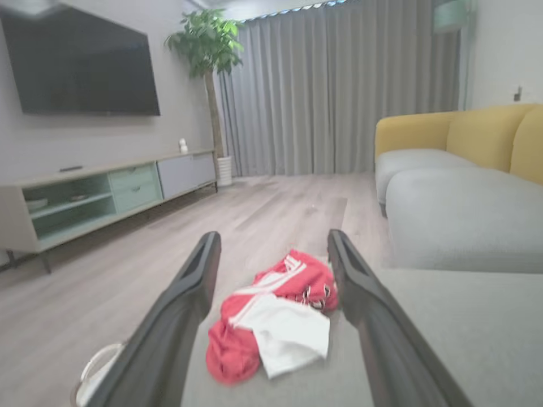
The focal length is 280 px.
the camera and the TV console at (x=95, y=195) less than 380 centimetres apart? yes
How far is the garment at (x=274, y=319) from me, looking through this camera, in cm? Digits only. 34.1
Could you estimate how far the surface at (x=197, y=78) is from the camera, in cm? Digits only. 358.6
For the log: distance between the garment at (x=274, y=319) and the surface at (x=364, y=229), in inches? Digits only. 59.5
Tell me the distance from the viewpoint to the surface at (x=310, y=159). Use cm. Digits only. 401.6
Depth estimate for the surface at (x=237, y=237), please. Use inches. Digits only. 71.1
